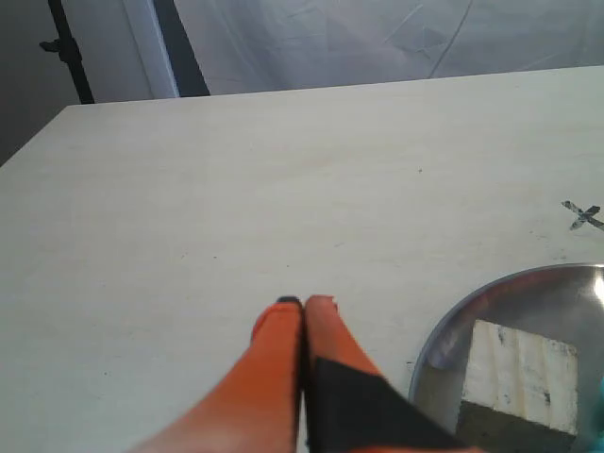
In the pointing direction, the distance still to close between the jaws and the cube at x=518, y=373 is eight centimetres.
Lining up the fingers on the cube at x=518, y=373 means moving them ten centimetres to the right and eight centimetres down.
